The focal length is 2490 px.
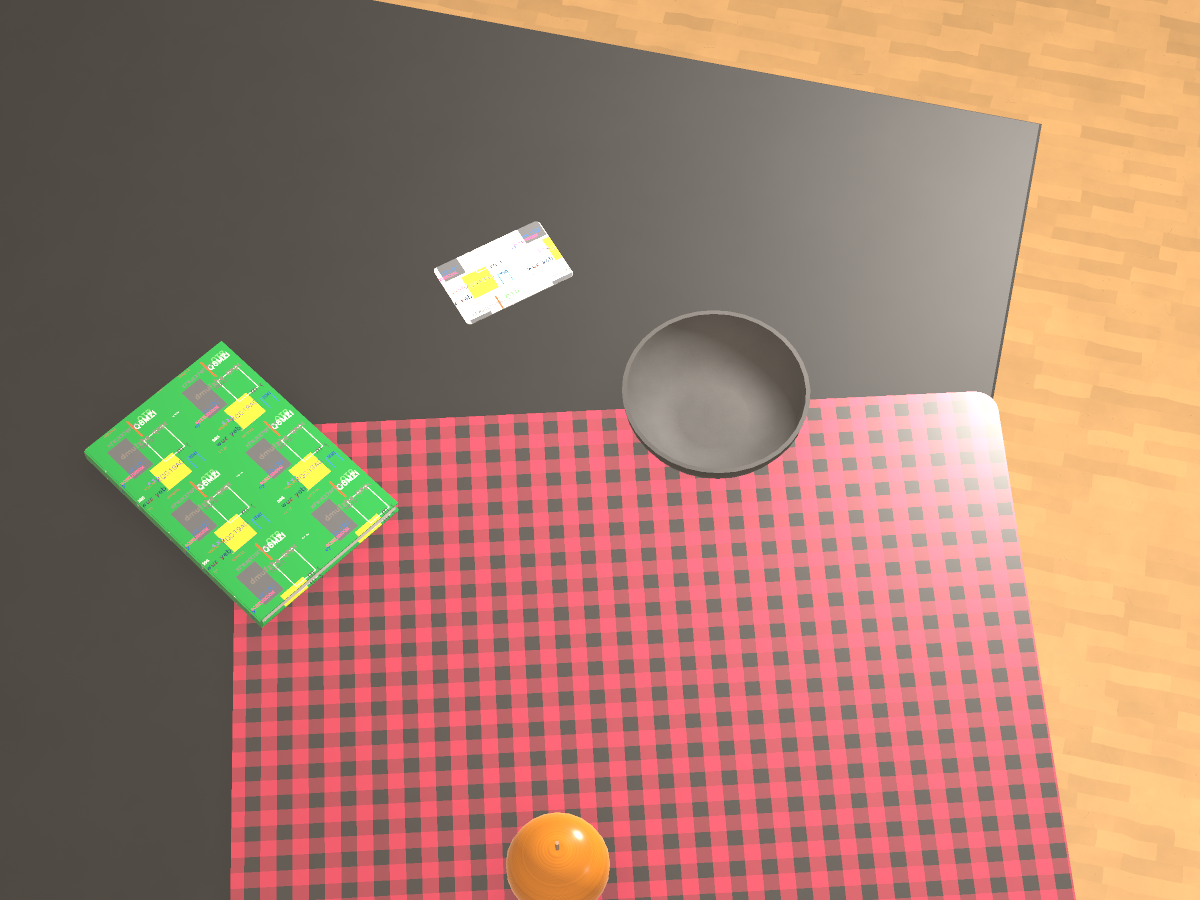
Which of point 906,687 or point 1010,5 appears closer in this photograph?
point 906,687

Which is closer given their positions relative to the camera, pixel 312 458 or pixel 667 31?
pixel 312 458

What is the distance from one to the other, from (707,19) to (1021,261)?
1.584 ft

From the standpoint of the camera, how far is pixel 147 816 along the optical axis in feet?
5.165

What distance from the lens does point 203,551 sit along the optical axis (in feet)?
5.413

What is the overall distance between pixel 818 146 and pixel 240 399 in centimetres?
46.5

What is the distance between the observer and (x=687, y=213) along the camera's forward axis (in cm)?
179.9

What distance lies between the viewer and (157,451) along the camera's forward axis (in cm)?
168.7

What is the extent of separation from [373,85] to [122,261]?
0.233 meters

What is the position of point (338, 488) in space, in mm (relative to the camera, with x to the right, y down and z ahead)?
(-176, 26, 1673)

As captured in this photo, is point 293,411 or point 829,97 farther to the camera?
point 829,97

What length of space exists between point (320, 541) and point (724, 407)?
0.292 meters

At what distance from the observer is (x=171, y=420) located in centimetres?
169.8

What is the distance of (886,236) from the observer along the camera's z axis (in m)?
1.790

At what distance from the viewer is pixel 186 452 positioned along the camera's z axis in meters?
1.686

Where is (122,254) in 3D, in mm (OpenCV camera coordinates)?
(-342, -140, 1780)

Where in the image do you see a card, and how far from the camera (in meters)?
(503, 272), 1.773 meters

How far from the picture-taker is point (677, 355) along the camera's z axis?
1720 mm
